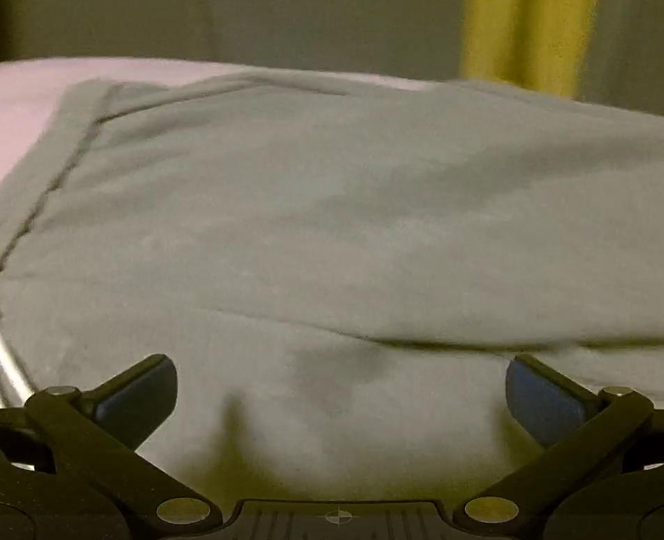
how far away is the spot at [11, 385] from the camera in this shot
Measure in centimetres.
20 cm

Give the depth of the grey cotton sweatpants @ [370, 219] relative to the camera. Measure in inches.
10 in

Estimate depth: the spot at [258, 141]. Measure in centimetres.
29 cm

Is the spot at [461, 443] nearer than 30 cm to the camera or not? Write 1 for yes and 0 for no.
1

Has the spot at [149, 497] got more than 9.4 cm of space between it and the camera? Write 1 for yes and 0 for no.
0

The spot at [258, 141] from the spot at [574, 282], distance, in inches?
7 in

